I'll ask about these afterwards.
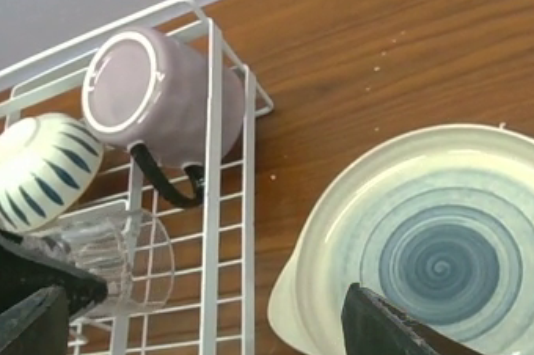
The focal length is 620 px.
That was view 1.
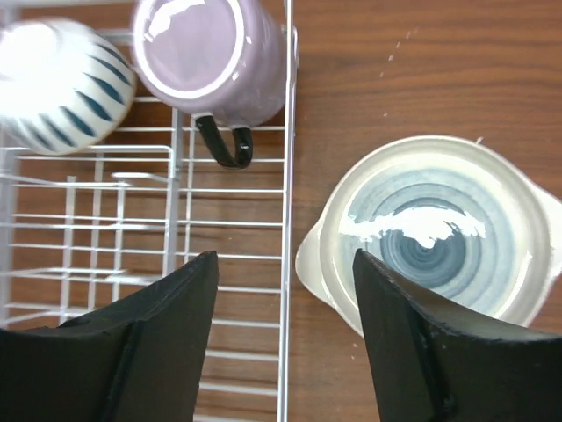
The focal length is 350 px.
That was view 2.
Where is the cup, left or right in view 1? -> Left.
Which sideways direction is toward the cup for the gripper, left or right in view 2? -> Left.
